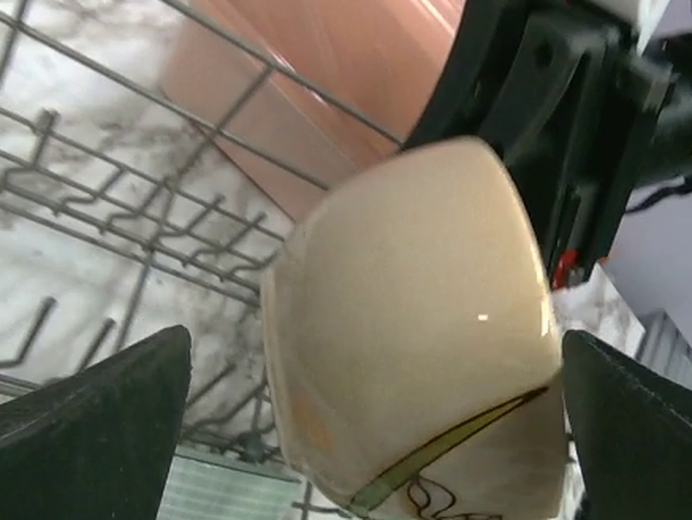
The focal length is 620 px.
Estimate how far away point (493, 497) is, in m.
0.146
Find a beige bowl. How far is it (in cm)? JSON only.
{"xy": [414, 335], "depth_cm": 13.7}
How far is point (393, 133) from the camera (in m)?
0.386
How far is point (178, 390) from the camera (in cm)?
14.1
